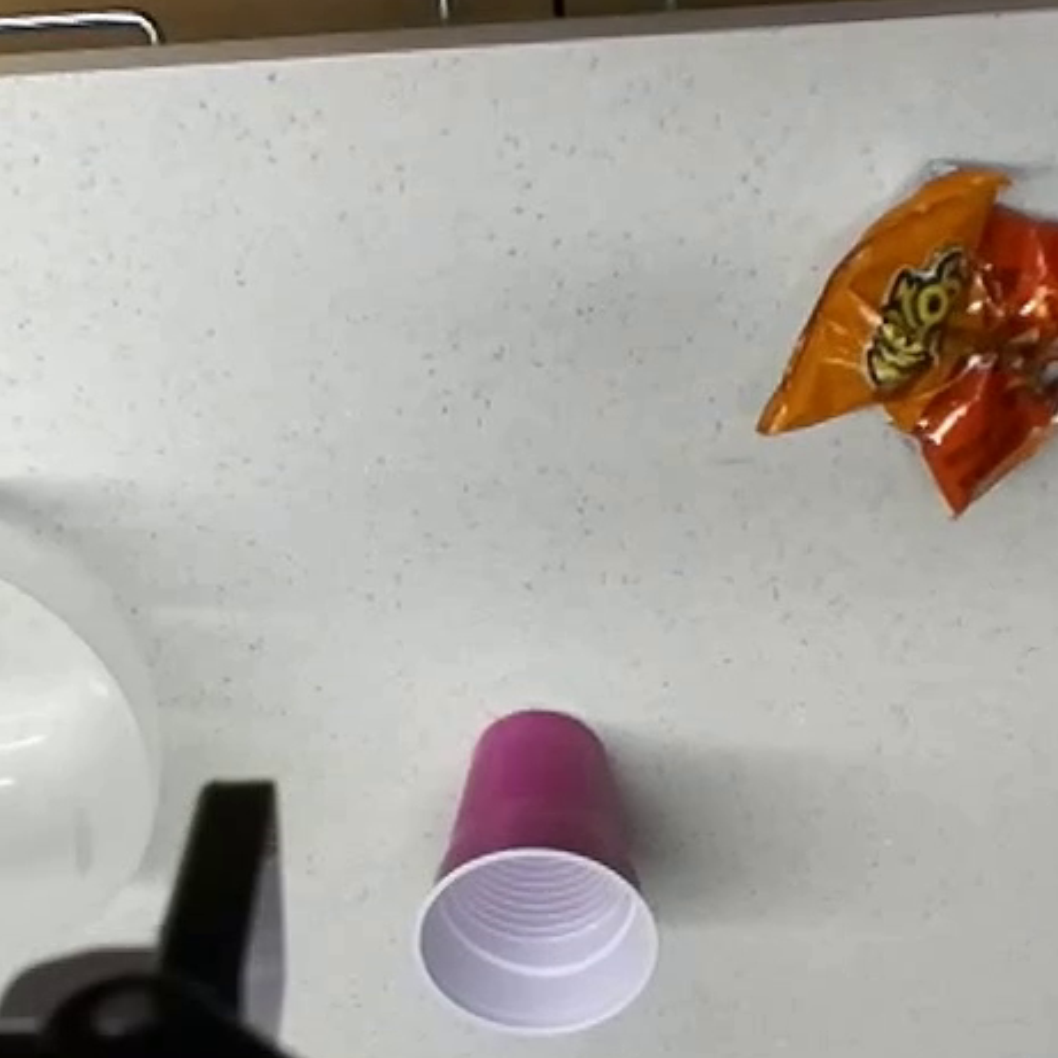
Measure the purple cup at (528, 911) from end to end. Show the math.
Actual size ~ 12.4 cm
Edges: (481, 737), (561, 1031)
Size in pixels = sqrt((561 - 481)**2 + (1031 - 737)**2) = 305 px
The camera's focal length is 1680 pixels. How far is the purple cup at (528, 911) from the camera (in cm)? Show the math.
Distance from the camera = focal length * actual size / size in pixels = 1680 * 12.4 / 305 = 68.3 cm
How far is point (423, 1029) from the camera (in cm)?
81.3
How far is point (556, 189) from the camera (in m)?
0.592
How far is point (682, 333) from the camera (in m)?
0.616
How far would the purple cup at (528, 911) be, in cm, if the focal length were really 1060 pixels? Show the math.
Distance from the camera = focal length * actual size / size in pixels = 1060 * 12.4 / 305 = 43.1 cm
